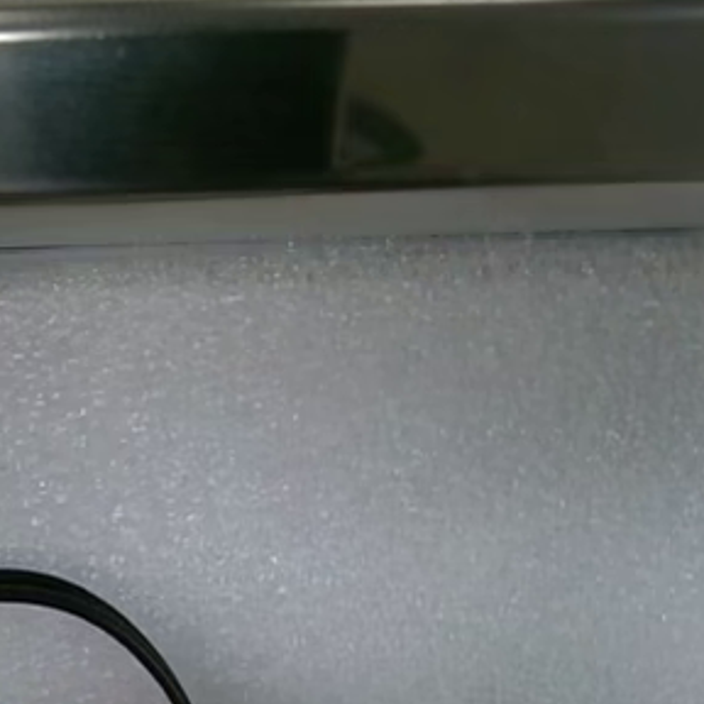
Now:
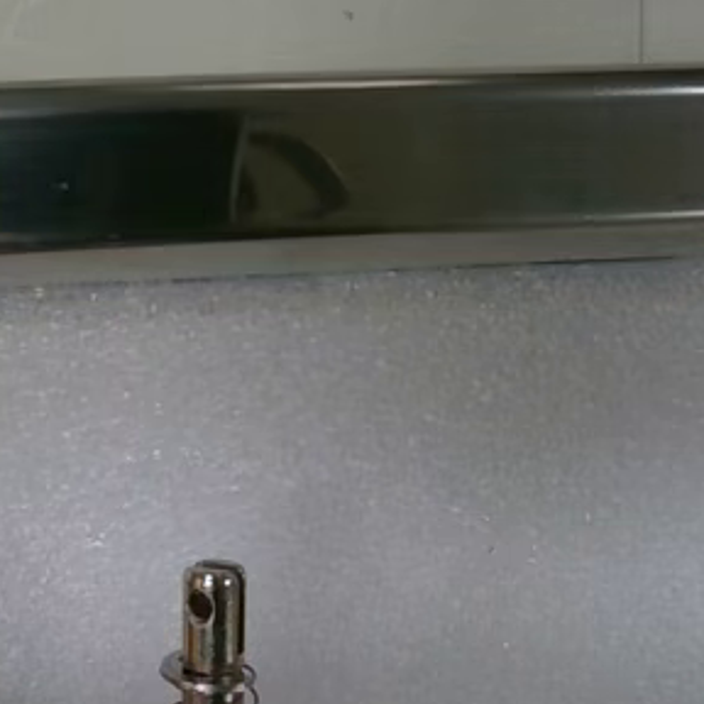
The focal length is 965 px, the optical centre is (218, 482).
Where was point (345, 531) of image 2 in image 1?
[672, 525]
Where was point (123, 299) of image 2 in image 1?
[455, 256]
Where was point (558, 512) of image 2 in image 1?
out of view
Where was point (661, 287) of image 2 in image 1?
out of view
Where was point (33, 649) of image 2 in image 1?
[315, 643]
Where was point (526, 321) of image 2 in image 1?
out of view
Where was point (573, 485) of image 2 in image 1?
out of view
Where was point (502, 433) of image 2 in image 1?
out of view
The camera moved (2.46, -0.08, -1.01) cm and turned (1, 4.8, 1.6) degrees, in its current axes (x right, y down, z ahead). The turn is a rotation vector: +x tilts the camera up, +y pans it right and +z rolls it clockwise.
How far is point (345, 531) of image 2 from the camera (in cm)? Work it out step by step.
In image 1: (672, 525)
Lens distortion: small
Corrected for the turn = (672, 525) rotated by (-1, -4.8, -1.6) degrees = (578, 529)
Shift in x = 578 - 345 = 233 px
Pixels from centre = 578 - 218 = 360 px
Depth = (focal length * move right - pixels from centre * move ahead) / shift = (965 * 2.46 - 360 * (-1.01)) / 233 = (2373.9 - (-363.6)) / 233 = 2737.5 / 233 = 11.7 cm
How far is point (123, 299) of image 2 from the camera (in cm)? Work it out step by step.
In image 1: (455, 256)
Lens distortion: small
Corrected for the turn = (455, 256) rotated by (-1, -4.8, -1.6) degrees = (364, 272)
Shift in x = 364 - 123 = 241 px
Pixels from centre = 364 - 218 = 146 px
Depth = (focal length * move right - pixels from centre * move ahead) / shift = (965 * 2.46 - 146 * (-1.01)) / 241 = (2373.9 - (-147.46)) / 241 = 2521.36 / 241 = 10.5 cm
